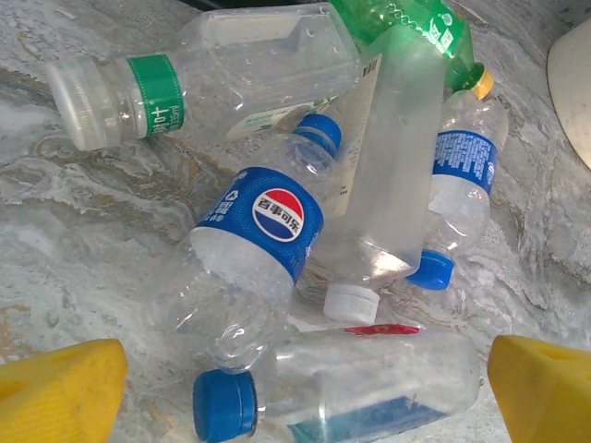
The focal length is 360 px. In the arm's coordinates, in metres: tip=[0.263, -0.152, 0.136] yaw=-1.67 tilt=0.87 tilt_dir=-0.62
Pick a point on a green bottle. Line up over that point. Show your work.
Green bottle: pixel (367, 18)
Spot straight below the gripper: (221, 346)
Offset right in the image: about 0.101 m
Offset up in the image: about 0.228 m
Image right, in the arm's axes = (cos(yaw), sin(yaw)) = (cos(-1.67), sin(-1.67)) = (-0.099, -0.995)
Image up, in the arm's axes = (-sin(yaw), cos(yaw)) = (0.995, -0.099)
Move = offset right * image right + offset up * image up = 0.101 * (-0.099, -0.995) + 0.228 * (0.995, -0.099) = (0.217, -0.123) m
Goal = tip + move = (0.263, -0.152) + (0.217, -0.123) = (0.480, -0.275) m
Length of the move = sqrt(0.217^2 + (-0.123)^2) = 0.249 m
Lined up to begin with (within 0.02 m)? 0.249 >= 0.02, so no
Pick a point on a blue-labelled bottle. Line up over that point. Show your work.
Blue-labelled bottle: pixel (224, 285)
Spot straight below the gripper: (221, 346)
Offset right in the image: about -0.002 m
Offset up in the image: about 0.025 m
Image right, in the arm's axes = (cos(yaw), sin(yaw)) = (cos(-1.67), sin(-1.67)) = (-0.099, -0.995)
Image up, in the arm's axes = (-sin(yaw), cos(yaw)) = (0.995, -0.099)
Move = offset right * image right + offset up * image up = -0.002 * (-0.099, -0.995) + 0.025 * (0.995, -0.099) = (0.025, 0.000) m
Goal = tip + move = (0.263, -0.152) + (0.025, 0.000) = (0.288, -0.152) m
Length of the move = sqrt(0.025^2 + 0.000^2) = 0.025 m
Lined up to begin with (within 0.02 m)? 0.025 >= 0.02, so no
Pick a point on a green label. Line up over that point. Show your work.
Green label: pixel (154, 73)
Spot straight below the gripper: (221, 346)
Offset right in the image: about -0.039 m
Offset up in the image: about 0.119 m
Image right, in the arm's axes = (cos(yaw), sin(yaw)) = (cos(-1.67), sin(-1.67)) = (-0.099, -0.995)
Image up, in the arm's axes = (-sin(yaw), cos(yaw)) = (0.995, -0.099)
Move = offset right * image right + offset up * image up = -0.039 * (-0.099, -0.995) + 0.119 * (0.995, -0.099) = (0.122, 0.027) m
Goal = tip + move = (0.263, -0.152) + (0.122, 0.027) = (0.385, -0.125) m
Length of the move = sqrt(0.122^2 + 0.027^2) = 0.125 m
Lined up to begin with (within 0.02 m)? 0.125 >= 0.02, so no
